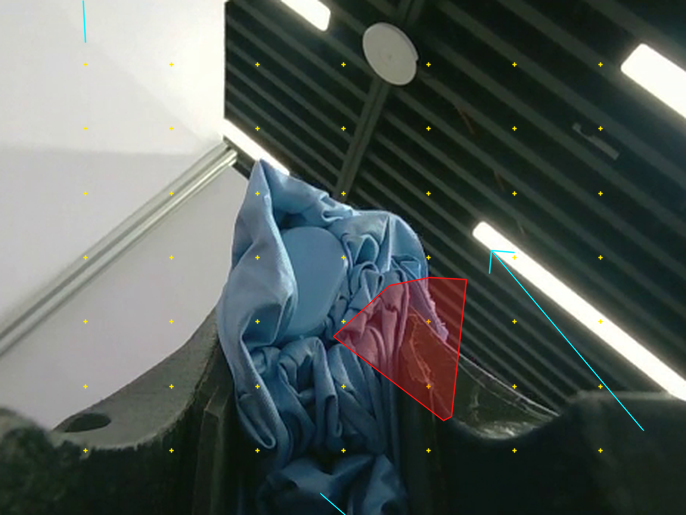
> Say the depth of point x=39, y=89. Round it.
2 feet
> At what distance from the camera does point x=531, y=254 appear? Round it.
8 feet
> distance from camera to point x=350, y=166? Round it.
8 feet
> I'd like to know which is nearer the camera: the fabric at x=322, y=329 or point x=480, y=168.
The fabric at x=322, y=329
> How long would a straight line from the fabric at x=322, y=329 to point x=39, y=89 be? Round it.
2 feet
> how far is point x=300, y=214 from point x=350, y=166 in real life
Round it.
8 feet
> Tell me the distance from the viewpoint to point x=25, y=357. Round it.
3 feet
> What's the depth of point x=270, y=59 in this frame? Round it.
8 feet
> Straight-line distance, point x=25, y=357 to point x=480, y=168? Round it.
6 feet
